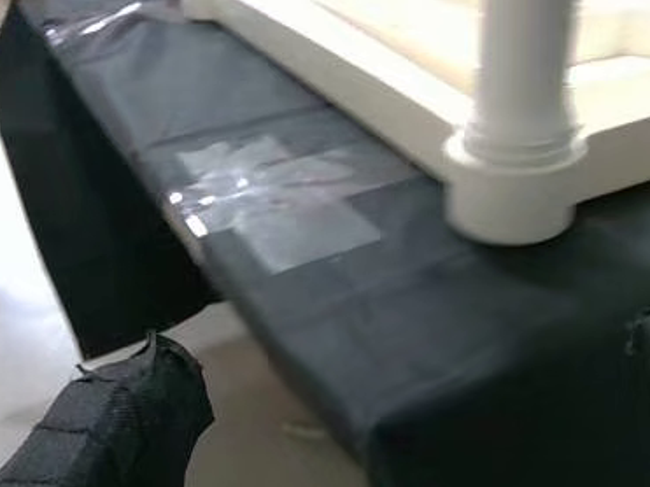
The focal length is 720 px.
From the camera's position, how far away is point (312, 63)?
0.48 m

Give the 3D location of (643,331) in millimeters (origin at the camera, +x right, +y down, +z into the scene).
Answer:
(48, 13, 102)

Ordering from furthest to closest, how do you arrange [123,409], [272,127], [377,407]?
[272,127] → [377,407] → [123,409]

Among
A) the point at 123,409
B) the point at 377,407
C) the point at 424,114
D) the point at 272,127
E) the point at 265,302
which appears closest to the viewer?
the point at 123,409

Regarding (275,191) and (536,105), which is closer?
(536,105)

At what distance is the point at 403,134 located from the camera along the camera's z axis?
378mm

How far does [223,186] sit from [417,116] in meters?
0.11

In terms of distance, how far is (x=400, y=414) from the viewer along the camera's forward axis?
220mm

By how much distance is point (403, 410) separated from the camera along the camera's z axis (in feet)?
0.72

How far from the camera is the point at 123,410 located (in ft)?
0.27

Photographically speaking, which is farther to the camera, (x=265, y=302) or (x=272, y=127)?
(x=272, y=127)

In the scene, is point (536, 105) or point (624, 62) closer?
point (536, 105)

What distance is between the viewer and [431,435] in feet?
0.72

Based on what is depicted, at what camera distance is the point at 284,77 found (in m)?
0.53

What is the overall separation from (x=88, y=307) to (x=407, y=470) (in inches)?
36.86

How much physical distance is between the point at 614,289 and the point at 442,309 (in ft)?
0.22

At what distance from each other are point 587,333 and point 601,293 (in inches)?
0.96

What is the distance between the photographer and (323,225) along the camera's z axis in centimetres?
32.9

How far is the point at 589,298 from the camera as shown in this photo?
259mm

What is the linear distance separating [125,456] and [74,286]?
1.03 meters

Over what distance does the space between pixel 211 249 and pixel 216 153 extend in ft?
0.36

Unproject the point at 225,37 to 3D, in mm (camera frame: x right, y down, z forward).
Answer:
(-84, -178, 630)

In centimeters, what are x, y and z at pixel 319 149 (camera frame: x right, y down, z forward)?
(-0.2, -5.3, 40.6)
